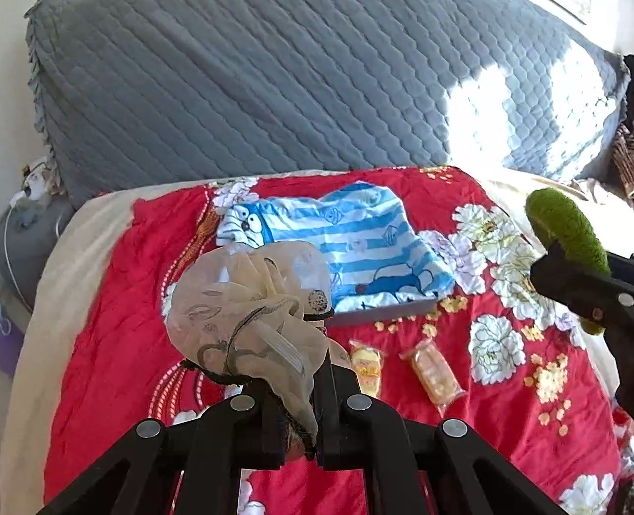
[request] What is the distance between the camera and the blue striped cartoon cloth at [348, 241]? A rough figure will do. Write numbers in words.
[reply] fifty-four centimetres
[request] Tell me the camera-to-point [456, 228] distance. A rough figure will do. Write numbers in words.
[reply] fifty-four centimetres
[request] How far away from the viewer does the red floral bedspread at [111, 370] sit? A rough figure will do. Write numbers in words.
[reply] thirty-four centimetres
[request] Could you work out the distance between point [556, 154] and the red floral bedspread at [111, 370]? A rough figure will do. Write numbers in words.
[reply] one hundred thirty-seven centimetres
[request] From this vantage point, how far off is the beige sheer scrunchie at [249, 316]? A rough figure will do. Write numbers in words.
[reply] nine centimetres
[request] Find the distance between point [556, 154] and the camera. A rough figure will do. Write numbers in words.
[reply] eighty-one centimetres
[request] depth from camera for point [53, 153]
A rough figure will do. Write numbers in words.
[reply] fifty-four centimetres
